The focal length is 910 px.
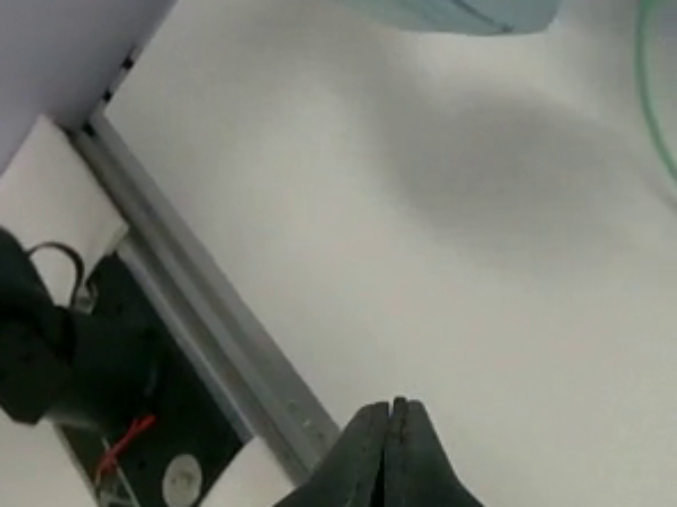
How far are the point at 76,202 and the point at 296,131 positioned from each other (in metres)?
0.21

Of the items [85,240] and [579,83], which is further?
[85,240]

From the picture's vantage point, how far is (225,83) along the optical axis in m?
0.59

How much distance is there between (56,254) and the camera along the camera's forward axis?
64.9 centimetres

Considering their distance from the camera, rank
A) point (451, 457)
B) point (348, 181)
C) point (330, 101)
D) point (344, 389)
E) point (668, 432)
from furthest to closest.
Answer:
point (330, 101) > point (348, 181) > point (344, 389) > point (451, 457) > point (668, 432)

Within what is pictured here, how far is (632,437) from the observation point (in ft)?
1.08

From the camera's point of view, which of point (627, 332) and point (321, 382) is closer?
point (627, 332)

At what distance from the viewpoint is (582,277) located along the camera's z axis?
36.6 centimetres

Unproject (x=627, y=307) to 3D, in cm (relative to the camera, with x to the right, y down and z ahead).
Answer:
(11.4, 2.1, 34.7)

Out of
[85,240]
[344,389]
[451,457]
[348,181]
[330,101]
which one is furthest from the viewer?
[85,240]

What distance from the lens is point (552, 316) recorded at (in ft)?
1.21

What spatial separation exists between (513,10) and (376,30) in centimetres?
26.3

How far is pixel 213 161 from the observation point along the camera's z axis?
1.863 feet

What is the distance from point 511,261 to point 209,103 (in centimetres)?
27.2

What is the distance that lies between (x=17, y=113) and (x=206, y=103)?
202 millimetres

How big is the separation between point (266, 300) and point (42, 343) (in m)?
0.12

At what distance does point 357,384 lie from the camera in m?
0.43

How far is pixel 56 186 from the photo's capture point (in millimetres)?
681

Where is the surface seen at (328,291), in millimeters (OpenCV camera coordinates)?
(-5, 20, 464)

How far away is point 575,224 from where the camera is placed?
37.7 cm

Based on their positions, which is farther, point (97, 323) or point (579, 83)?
point (97, 323)

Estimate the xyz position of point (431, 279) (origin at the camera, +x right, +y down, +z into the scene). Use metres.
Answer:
(0.043, 0.013, 0.420)

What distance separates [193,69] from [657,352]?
39.1 cm
